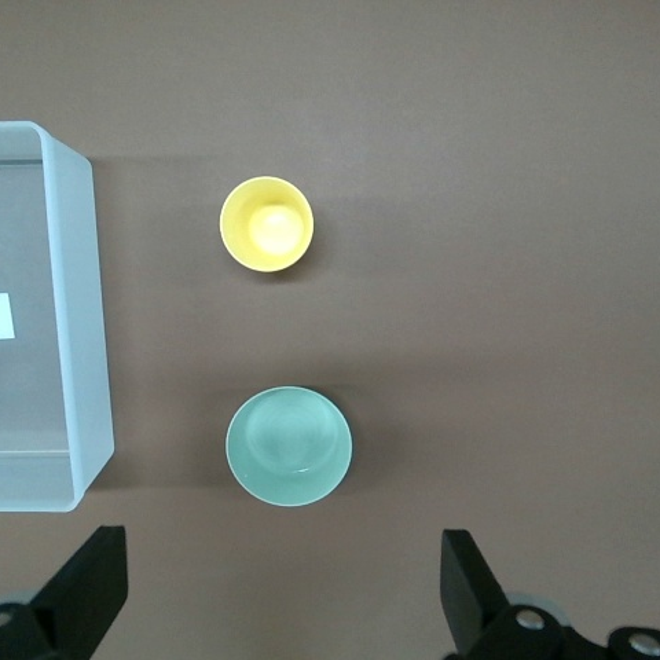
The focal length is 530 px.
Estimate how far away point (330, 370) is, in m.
0.54
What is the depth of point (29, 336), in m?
0.54
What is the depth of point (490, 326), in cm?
53.1
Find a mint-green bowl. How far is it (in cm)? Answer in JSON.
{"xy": [290, 440], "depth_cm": 55.3}
